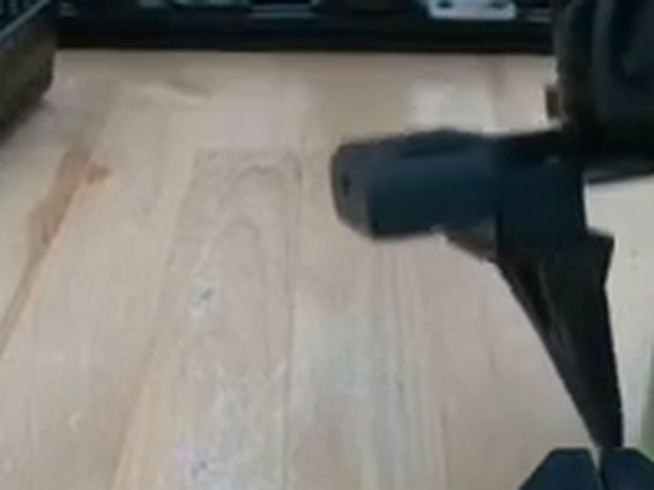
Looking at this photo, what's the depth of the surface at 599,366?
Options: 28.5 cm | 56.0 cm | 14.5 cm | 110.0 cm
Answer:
28.5 cm
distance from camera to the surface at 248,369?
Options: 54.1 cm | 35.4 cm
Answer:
35.4 cm
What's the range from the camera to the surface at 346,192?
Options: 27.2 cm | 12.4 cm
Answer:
27.2 cm
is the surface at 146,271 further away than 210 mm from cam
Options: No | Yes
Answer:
Yes
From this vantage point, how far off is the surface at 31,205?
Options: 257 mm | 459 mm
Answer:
459 mm
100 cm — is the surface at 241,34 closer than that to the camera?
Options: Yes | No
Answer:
Yes
